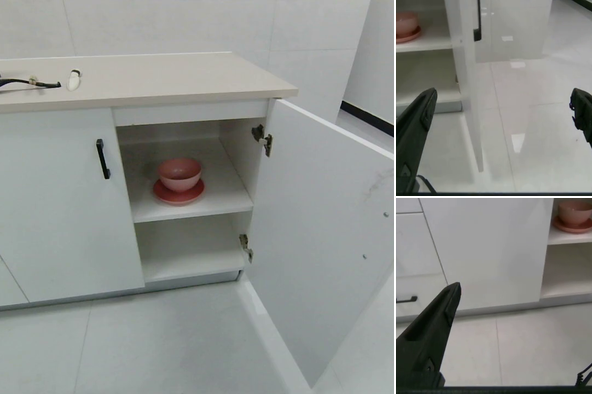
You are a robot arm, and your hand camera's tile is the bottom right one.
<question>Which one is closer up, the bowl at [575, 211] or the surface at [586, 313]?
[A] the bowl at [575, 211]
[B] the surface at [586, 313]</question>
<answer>[A]</answer>
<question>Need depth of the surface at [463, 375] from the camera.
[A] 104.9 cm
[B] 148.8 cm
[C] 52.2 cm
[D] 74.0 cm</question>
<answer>[D]</answer>
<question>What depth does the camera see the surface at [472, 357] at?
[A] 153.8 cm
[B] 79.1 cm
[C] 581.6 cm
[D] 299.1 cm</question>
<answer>[B]</answer>
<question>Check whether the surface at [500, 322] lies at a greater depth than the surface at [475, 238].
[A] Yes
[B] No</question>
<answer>[A]</answer>
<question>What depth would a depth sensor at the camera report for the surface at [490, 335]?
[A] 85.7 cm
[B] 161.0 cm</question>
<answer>[A]</answer>
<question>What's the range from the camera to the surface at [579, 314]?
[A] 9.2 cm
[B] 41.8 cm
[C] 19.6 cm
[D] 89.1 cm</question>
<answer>[D]</answer>
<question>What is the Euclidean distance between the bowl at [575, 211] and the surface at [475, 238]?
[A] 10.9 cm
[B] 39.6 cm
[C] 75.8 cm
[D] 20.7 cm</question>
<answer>[B]</answer>
